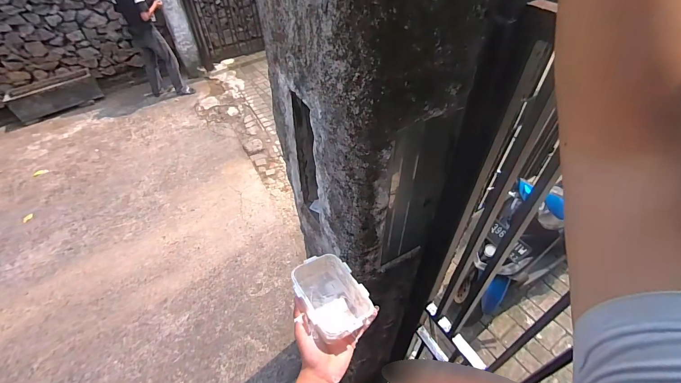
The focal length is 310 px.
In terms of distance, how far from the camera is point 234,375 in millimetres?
1848

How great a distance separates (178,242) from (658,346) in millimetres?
2830

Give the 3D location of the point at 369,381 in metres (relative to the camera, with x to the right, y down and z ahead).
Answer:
(0.137, 0.885, 1.447)

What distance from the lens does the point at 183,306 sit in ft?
7.111

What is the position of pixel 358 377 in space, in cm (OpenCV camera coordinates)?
(8.1, 85.0, 142.3)

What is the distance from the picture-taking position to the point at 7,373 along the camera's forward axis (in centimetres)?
188.3

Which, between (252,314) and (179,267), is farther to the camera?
(179,267)

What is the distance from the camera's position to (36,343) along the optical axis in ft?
6.598

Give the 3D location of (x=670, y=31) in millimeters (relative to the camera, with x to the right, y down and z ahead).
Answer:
(203, -99, 192)

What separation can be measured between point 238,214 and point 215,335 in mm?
1048

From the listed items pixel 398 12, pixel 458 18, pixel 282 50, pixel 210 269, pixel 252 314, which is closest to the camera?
pixel 398 12

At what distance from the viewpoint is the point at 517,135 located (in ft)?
1.767

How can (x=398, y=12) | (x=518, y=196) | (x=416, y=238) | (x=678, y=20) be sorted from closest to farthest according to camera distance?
(x=678, y=20), (x=398, y=12), (x=518, y=196), (x=416, y=238)

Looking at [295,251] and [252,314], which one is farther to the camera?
[295,251]

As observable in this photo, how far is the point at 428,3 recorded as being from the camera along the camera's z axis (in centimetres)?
40.6

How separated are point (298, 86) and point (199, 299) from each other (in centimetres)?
206.1

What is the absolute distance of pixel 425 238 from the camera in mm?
825

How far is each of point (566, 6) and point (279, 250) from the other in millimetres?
2422

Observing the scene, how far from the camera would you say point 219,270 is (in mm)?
2362

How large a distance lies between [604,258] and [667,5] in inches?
6.54

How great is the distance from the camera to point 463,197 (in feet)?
2.227

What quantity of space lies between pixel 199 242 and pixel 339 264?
2306 mm

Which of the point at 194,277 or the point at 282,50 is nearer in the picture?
the point at 282,50
